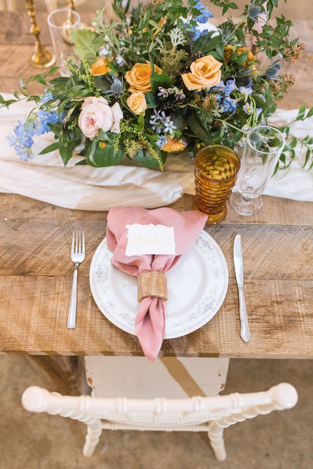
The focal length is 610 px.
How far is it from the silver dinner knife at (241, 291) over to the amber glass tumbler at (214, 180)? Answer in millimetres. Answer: 208
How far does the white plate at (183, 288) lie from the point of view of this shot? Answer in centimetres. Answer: 112.1
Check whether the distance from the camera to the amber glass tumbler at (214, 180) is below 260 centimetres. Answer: yes
